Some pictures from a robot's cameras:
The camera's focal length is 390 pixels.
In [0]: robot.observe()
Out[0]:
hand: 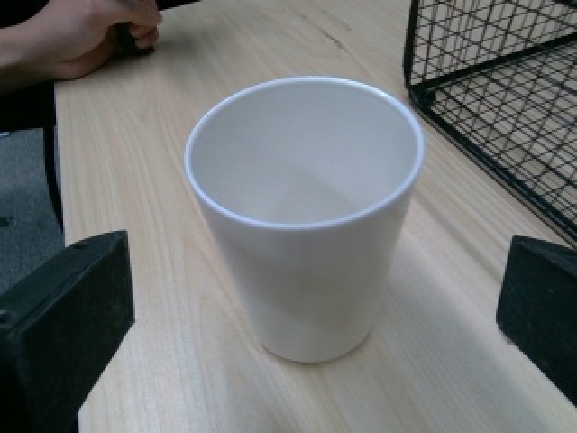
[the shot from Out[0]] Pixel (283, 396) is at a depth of 16.9 centimeters.
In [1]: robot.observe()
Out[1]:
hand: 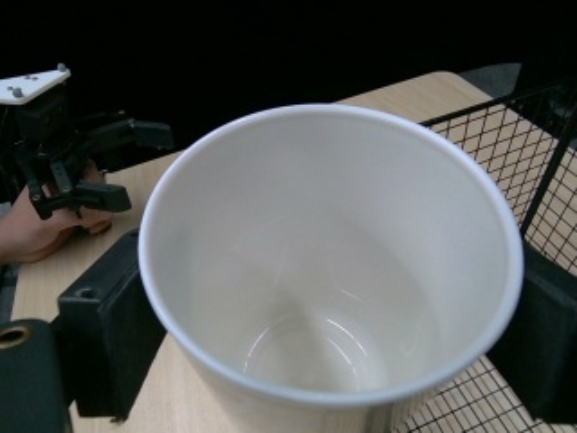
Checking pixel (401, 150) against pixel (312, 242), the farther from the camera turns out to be pixel (312, 242).
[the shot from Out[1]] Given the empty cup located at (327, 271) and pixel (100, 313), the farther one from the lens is the empty cup located at (327, 271).
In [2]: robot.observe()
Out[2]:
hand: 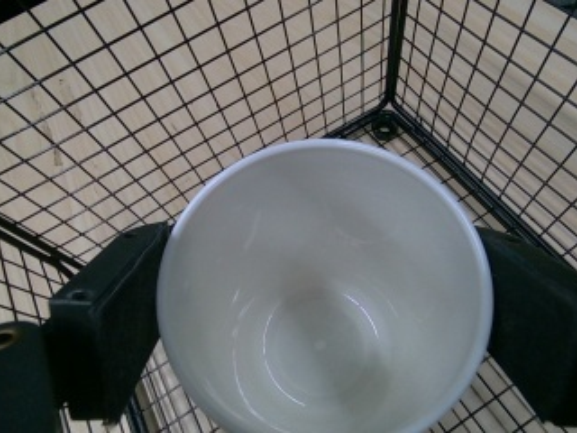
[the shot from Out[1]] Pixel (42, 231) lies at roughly 36.5 centimeters from the camera.
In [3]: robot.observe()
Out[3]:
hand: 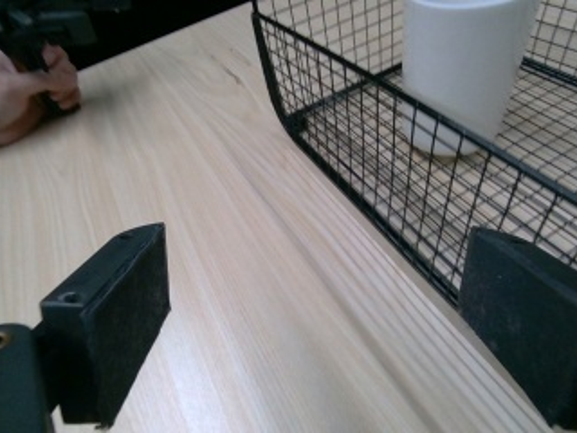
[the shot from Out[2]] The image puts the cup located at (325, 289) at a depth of 12.9 centimeters.
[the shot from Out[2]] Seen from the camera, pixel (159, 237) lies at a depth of 8.1 centimeters.
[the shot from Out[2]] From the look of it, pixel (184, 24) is 31.4 centimeters from the camera.
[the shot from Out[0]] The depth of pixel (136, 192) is 25.9 centimeters.
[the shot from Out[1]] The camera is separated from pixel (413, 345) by 10.2 centimeters.
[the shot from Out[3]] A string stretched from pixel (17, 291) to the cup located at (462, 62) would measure 32.4 centimeters.
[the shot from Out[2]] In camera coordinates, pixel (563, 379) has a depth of 6.7 centimeters.
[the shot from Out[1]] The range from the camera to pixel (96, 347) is 6.3 centimeters.
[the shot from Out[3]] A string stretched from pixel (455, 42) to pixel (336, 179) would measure 11.5 centimeters.
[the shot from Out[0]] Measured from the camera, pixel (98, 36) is 33.6 centimeters away.
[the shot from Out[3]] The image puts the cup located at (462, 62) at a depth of 21.6 centimeters.
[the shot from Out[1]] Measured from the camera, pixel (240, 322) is 12.2 centimeters away.
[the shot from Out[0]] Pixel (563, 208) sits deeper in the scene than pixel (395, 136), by 9.3 centimeters.
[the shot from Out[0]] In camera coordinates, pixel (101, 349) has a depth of 7.7 centimeters.
